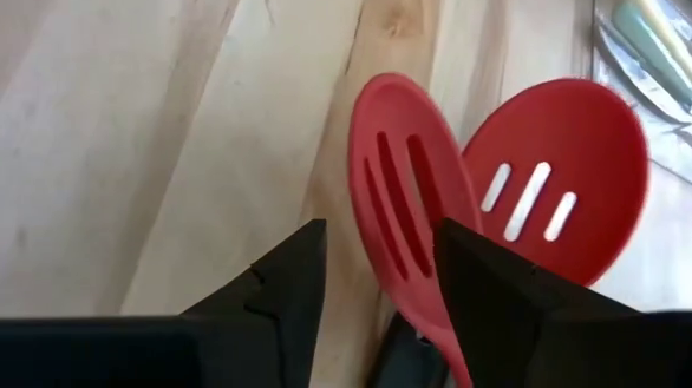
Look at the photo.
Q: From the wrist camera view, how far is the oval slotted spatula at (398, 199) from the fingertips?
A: 1.6 cm
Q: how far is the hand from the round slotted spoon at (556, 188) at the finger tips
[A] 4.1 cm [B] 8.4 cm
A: B
